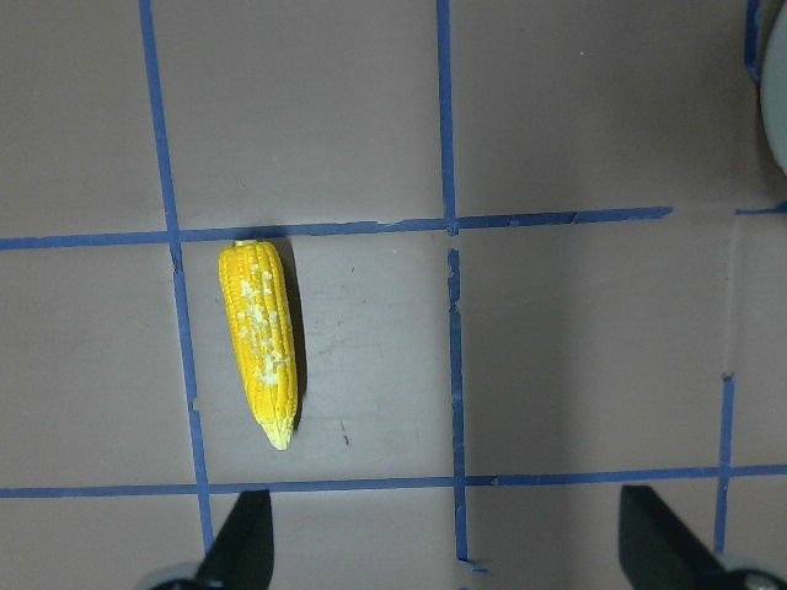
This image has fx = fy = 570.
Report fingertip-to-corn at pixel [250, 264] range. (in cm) 32 cm away.
